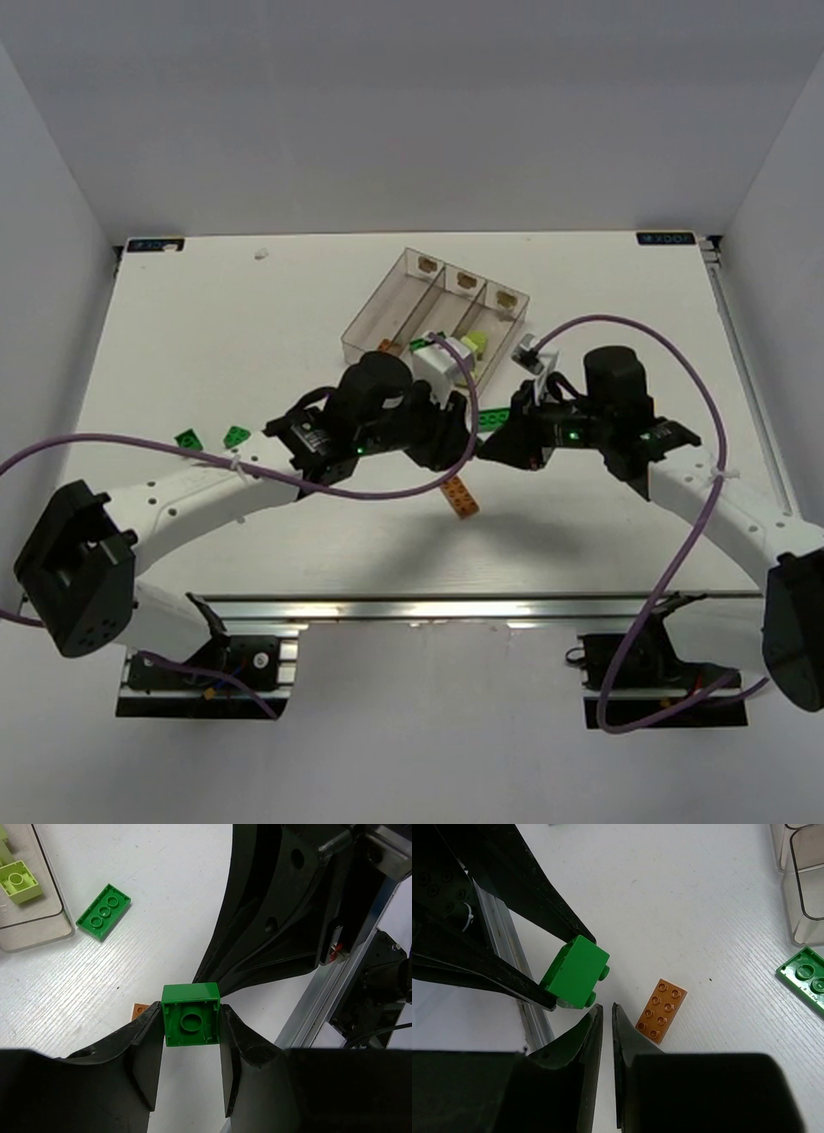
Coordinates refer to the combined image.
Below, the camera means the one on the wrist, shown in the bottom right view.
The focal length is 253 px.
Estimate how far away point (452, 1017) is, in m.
0.455
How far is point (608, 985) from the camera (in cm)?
31.8
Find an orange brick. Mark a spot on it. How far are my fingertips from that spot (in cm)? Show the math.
Where the fingertips would meet: pixel (607, 1010), depth ≈ 14.9 cm
Orange brick: pixel (662, 1010), depth ≈ 27.0 cm
Ahead = object depth − fingertip depth = 27.0 − 14.9 = 12.1 cm
Right of the fingertips ≈ 5.3 cm
Down from the fingertips ≈ 1.3 cm
Straight-line distance = √(ahead² + right² + down²) = √(12.1² + 5.3² + 1.3²) = 13.3 cm
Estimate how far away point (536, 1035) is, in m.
0.358
